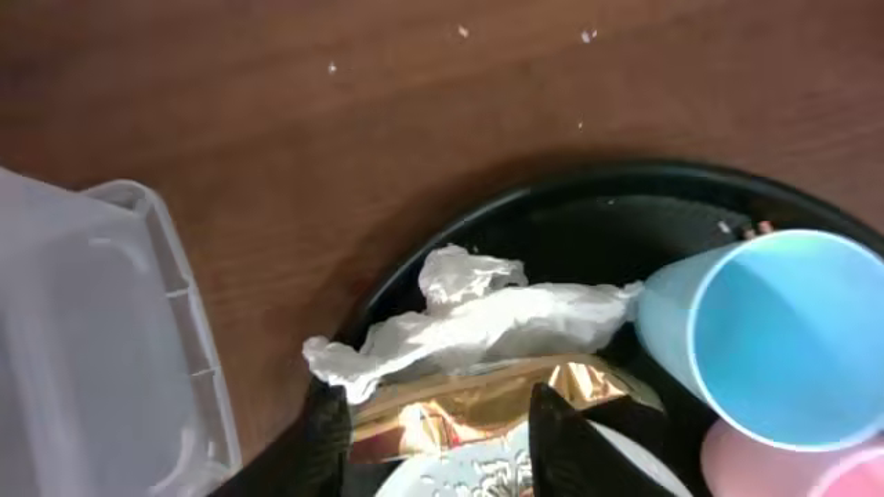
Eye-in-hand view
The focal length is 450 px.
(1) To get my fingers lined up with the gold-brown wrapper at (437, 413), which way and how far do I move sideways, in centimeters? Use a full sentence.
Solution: To line the gripper up with the gold-brown wrapper, it needs to move 0.2 cm to the left.
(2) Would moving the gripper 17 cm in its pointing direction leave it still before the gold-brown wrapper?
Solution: no
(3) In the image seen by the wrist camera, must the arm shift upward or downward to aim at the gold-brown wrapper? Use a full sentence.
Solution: Pointing the TCP at the gold-brown wrapper means moving it in the image down.
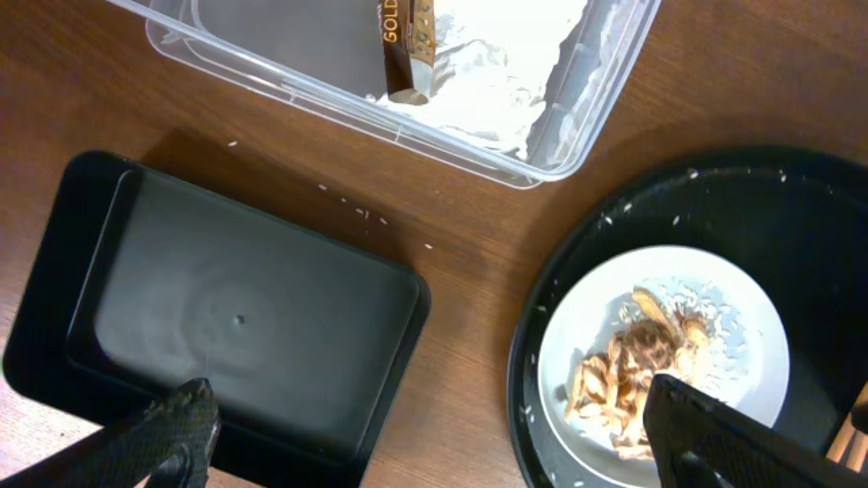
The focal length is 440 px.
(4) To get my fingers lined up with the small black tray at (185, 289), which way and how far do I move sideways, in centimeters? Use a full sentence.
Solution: To line the gripper up with the small black tray at (185, 289), it needs to move 19.8 cm to the left.
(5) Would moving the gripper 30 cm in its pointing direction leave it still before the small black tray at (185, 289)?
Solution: no
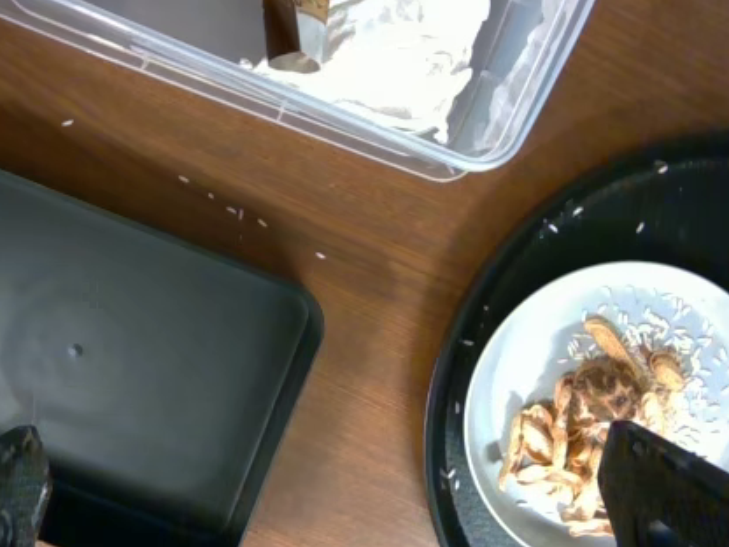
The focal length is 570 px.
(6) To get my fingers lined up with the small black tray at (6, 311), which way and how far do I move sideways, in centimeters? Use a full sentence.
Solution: To line the gripper up with the small black tray at (6, 311), it needs to move 19.8 cm to the left.
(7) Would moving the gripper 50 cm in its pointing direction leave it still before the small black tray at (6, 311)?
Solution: no
